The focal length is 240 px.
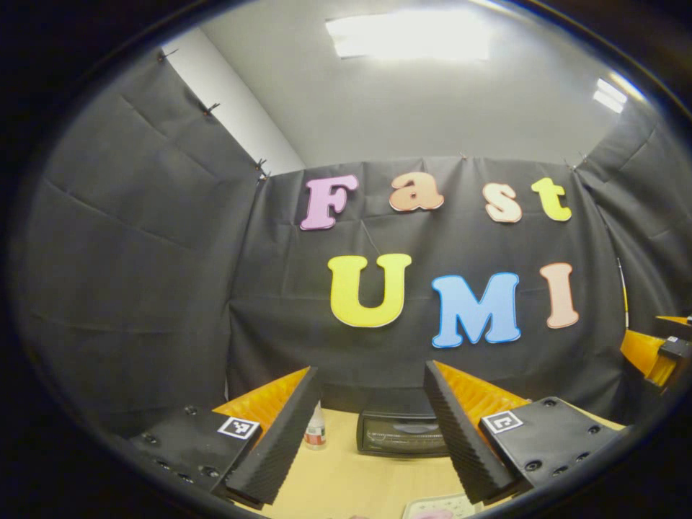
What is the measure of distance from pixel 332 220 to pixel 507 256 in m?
0.827

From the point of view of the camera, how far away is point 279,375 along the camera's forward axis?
899 millimetres

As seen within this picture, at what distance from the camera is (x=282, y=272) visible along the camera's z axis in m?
1.055

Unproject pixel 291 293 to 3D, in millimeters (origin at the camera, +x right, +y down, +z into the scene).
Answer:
(-245, 169, 1004)

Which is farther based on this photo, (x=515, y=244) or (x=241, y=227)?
(x=241, y=227)

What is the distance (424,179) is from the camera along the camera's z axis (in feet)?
3.515

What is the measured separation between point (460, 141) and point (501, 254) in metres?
2.082

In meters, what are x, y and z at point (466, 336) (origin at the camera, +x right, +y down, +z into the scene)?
(0.449, 0.331, 0.743)

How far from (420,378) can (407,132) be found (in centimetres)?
263.3

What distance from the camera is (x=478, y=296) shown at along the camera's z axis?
786 mm

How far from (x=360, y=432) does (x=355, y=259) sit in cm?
74.4

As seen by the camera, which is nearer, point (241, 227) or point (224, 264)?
point (224, 264)

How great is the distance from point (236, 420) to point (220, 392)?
111.1cm

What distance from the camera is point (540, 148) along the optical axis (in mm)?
1675

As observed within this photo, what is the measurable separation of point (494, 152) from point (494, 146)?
0.321ft

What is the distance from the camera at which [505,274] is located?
2.548ft

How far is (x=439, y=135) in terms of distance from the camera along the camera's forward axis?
2109 mm

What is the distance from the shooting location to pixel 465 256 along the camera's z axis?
0.861 metres

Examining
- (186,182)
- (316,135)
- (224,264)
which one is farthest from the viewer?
(316,135)

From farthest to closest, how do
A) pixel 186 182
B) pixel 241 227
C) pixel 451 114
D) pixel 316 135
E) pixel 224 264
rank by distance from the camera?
pixel 316 135, pixel 451 114, pixel 241 227, pixel 224 264, pixel 186 182

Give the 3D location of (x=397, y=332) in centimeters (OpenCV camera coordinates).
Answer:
(19.5, 32.0, 83.1)

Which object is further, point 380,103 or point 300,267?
point 380,103

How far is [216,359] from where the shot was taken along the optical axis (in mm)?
839
